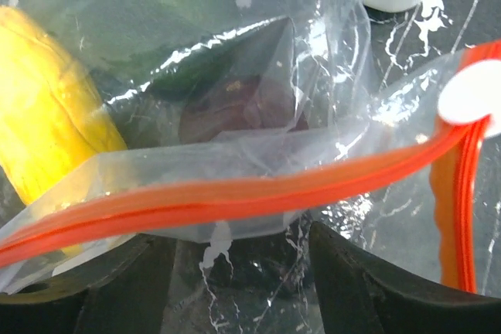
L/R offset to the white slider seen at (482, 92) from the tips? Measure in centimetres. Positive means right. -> 10.2
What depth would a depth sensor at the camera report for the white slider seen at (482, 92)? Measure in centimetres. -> 13.9
